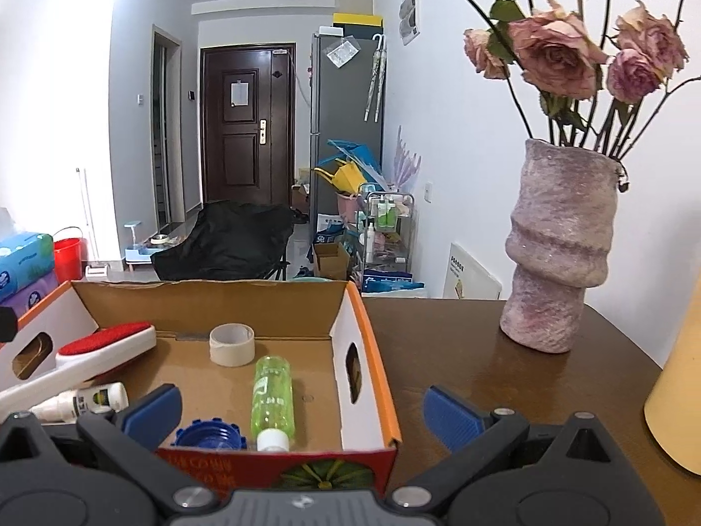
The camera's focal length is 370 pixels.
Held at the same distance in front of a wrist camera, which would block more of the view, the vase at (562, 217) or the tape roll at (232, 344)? The vase.
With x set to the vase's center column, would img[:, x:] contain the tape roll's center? No.
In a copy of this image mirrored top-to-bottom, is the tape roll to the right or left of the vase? Left.
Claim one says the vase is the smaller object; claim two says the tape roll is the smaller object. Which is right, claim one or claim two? Claim two.
